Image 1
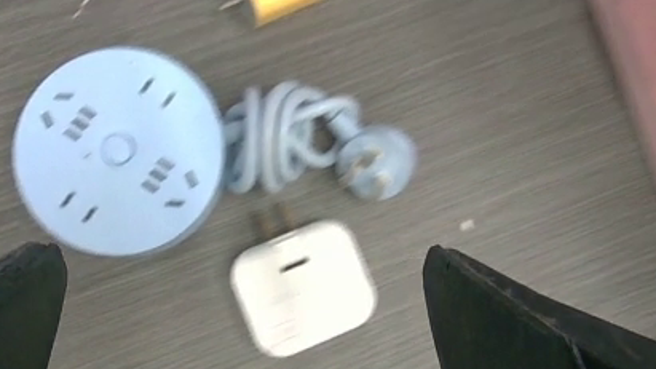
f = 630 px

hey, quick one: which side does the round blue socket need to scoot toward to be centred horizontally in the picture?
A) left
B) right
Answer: B)
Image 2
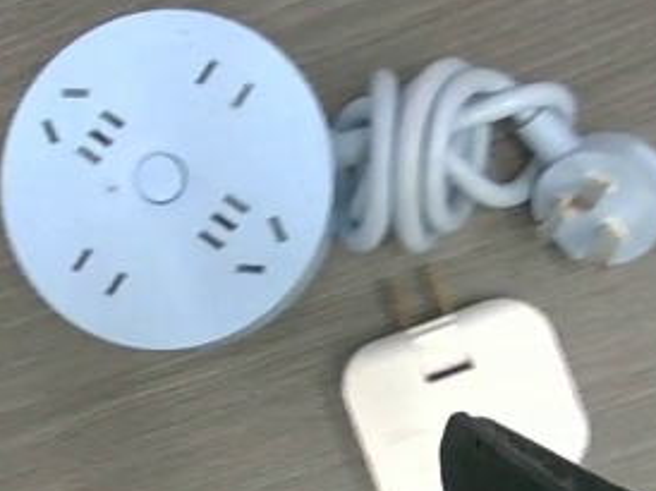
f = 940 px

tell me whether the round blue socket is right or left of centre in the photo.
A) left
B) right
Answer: A)
